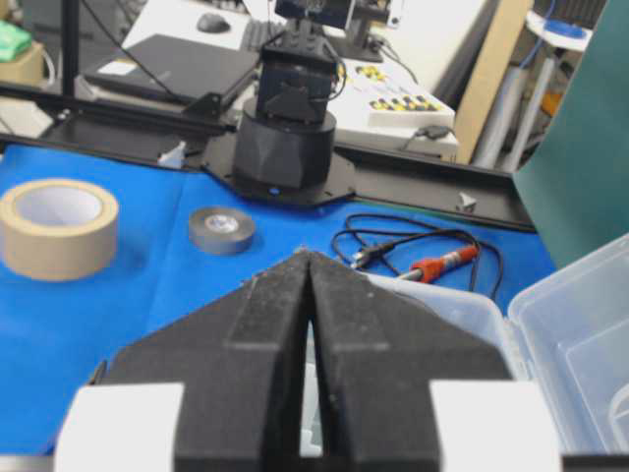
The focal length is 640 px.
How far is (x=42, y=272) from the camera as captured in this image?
558 millimetres

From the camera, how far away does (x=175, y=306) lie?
56.8 cm

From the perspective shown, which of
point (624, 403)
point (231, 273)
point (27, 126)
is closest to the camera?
point (624, 403)

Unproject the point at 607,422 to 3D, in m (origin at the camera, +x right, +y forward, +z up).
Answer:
(0.216, 0.463, -0.129)

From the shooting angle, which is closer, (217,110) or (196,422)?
(196,422)

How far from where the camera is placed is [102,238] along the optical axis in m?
0.576

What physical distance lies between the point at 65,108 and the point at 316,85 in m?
0.388

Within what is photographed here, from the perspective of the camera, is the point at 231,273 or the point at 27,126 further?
the point at 27,126

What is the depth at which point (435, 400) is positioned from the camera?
7.9 cm

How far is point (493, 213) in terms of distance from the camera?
2.780ft

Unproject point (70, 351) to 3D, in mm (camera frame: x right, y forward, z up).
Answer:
(-188, 498, -83)

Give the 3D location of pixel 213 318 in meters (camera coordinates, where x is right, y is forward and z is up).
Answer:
(-0.015, 0.100, -0.011)

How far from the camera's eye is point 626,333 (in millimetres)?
499

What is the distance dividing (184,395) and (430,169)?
0.868 metres

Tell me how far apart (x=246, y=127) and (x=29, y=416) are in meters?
0.426

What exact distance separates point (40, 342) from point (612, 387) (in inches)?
17.33

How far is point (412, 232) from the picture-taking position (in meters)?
0.766

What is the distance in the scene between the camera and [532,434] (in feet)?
0.242

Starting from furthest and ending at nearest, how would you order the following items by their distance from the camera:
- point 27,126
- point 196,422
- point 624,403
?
1. point 27,126
2. point 624,403
3. point 196,422

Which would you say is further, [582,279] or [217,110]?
[217,110]

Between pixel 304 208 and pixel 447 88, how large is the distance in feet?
6.189

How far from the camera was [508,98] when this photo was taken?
8.197ft

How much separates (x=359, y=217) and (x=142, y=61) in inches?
22.47
